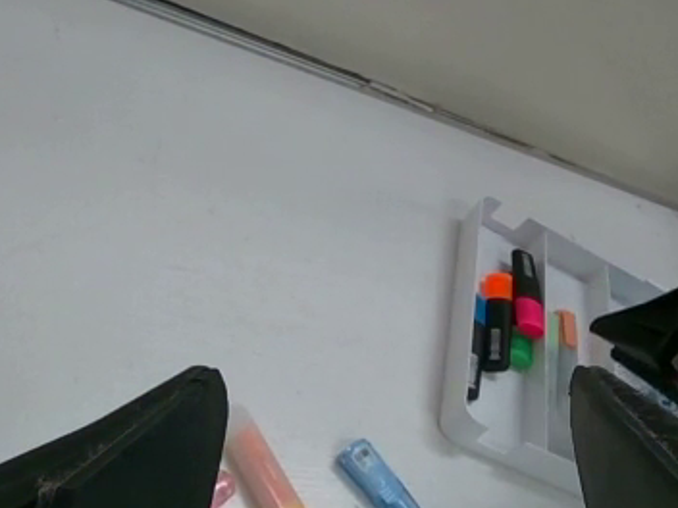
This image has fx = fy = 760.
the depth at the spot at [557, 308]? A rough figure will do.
~720 mm
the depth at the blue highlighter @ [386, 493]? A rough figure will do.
~498 mm
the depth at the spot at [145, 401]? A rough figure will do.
~124 mm
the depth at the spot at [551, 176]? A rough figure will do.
~878 mm
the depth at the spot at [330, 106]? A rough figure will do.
~748 mm
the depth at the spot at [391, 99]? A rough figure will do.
~813 mm
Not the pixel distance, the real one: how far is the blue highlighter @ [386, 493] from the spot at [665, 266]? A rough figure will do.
~552 mm
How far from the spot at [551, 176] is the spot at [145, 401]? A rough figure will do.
~814 mm
